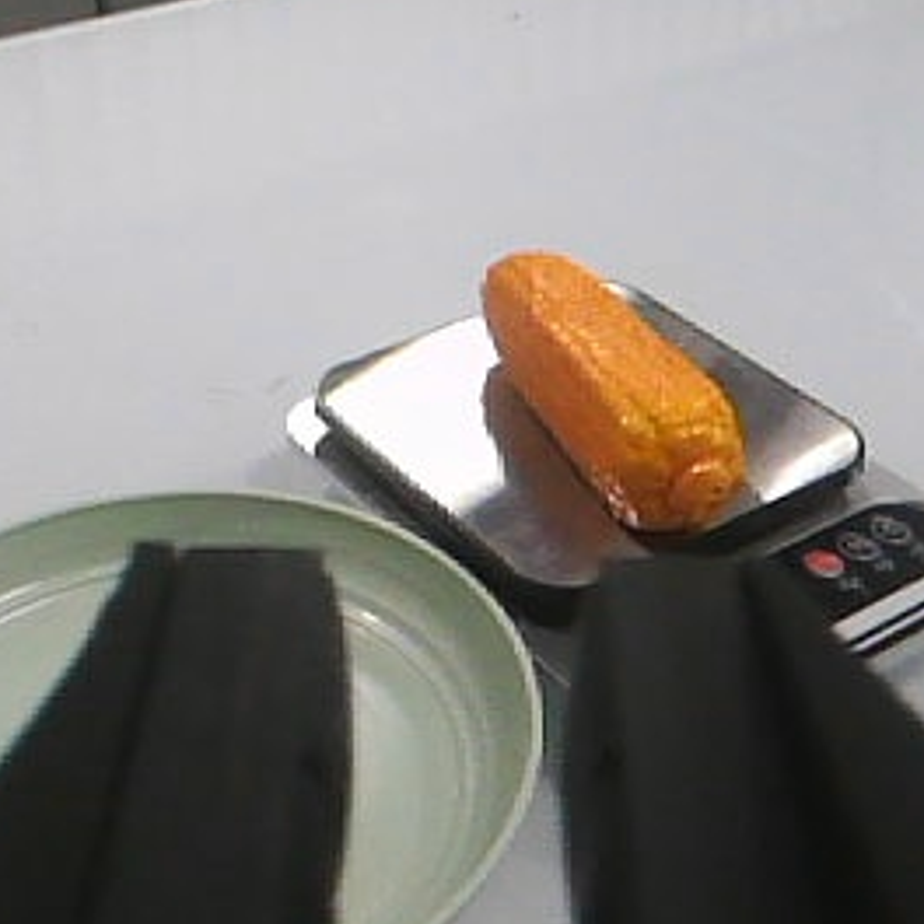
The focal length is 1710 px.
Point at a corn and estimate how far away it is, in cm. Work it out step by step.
Position in the image: (642, 418)
Edges: (553, 433), (666, 340)
Size in pixels = √((666 - 553)² + (433 - 340)²) = 146 px
Physical size ≈ 4.4 cm
Distance = focal length × physical size / size in pixels = 1710 × 4.4 / 146 = 51.5 cm
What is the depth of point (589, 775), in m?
0.10
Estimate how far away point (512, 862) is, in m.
0.44
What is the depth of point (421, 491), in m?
0.51
